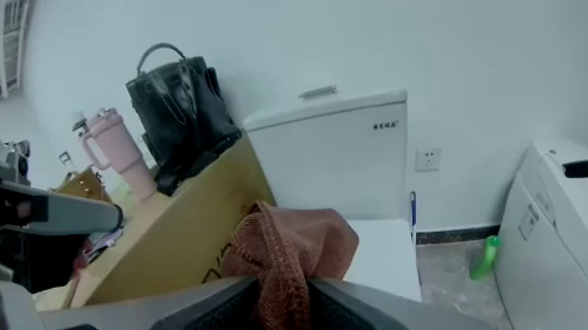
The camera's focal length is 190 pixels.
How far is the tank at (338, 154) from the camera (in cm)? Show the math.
Actual size ≈ 33.8 cm
Edge pixels: (258, 156), (407, 154)
Size in the image = sqrt((407 - 258)^2 + (156 - 154)^2) = 149 px
Depth = focal length * actual size / size in the image = 190 * 33.8 / 149 = 43.1 cm
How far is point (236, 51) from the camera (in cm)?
51.3
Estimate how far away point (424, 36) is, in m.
0.352
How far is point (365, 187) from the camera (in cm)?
41.6
